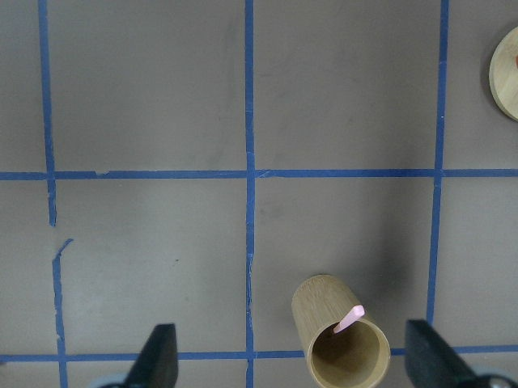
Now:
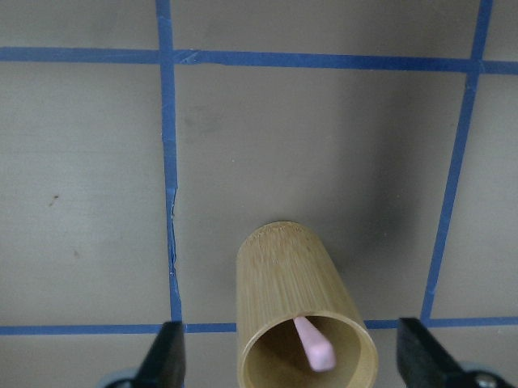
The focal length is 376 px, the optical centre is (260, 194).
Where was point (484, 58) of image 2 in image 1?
[443, 168]
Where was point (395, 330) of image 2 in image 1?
[404, 355]
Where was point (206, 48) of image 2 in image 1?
[274, 168]
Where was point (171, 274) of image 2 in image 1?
[247, 313]
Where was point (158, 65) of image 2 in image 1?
[245, 179]
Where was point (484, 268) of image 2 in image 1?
[466, 307]
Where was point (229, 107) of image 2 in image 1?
[287, 202]
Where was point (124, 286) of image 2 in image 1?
[215, 322]
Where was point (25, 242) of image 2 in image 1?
[154, 291]
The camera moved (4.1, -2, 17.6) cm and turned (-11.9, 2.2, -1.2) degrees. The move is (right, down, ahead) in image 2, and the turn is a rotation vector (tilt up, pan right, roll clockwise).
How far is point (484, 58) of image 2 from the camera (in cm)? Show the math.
Match in image 1: (443, 168)
Lens distortion: small
With the camera's turn undone = (443, 168) rotated by (11.9, -2.2, 1.2) degrees = (433, 92)
Disparity in x = 433 − 484 = -51 px
Pixels from centre = 433 − 260 = 173 px
Depth = (focal length × move right − pixels from centre × move ahead) / disparity = (376 × 4.1 − 173 × 17.6) / (-51) = (1541.6 − 3044.8) / (-51) = -1503.2 / (-51) = 29.5 cm
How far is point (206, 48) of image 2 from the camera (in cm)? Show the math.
Match in image 1: (274, 168)
Lens distortion: small
With the camera's turn undone = (274, 168) rotated by (11.9, -2.2, 1.2) degrees = (261, 87)
Disparity in x = 261 − 206 = 55 px
Pixels from centre = 261 − 260 = 1 px
Depth = (focal length × move right − pixels from centre × move ahead) / disparity = (376 × 4.1 − 1 × 17.6) / 55 = (1541.6 − 17.6) / 55 = 1524 / 55 = 27.7 cm
